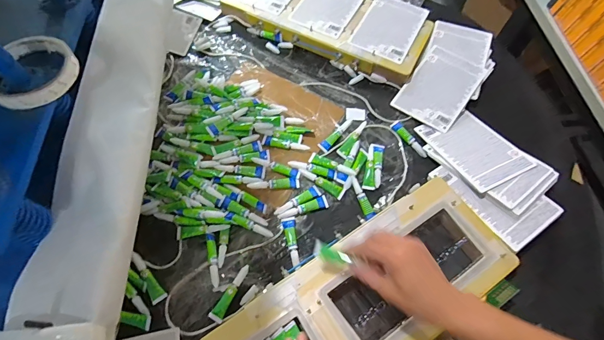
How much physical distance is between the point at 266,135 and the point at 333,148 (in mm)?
120

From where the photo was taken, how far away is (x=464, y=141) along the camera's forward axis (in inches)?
24.26

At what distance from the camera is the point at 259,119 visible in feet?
2.018

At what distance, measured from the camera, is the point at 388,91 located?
0.689 m

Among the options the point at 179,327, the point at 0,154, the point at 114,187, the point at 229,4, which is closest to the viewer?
the point at 0,154

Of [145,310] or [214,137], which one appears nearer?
[145,310]

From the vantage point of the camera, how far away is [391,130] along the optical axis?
2.097ft

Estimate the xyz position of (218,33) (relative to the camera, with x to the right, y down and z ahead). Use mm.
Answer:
(-176, -288, 742)

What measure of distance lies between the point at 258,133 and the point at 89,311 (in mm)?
363

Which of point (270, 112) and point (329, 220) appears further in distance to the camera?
point (270, 112)

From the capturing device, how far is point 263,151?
59.2 cm

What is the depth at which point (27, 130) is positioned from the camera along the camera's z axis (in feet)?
1.168

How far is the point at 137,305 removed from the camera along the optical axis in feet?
1.591

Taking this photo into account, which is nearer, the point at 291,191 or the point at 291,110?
the point at 291,191

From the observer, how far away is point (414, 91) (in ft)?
2.212

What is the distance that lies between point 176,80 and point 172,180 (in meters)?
0.232

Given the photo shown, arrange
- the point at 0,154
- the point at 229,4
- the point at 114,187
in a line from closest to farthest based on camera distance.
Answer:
the point at 0,154 < the point at 114,187 < the point at 229,4

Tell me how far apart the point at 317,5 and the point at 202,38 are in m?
0.249

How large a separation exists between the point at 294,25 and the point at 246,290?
20.05 inches

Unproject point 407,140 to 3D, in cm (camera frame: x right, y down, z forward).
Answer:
(18.8, -5.2, 62.7)

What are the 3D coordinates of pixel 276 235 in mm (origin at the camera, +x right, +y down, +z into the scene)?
(-40, 101, 542)

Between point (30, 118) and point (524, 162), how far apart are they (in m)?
0.674

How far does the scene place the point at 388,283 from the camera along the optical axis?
39.5cm
